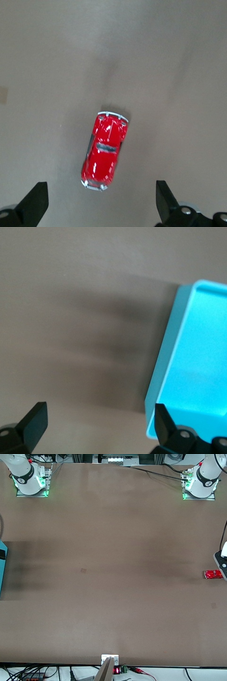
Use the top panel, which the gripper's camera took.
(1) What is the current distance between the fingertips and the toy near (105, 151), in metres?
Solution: approx. 0.08 metres
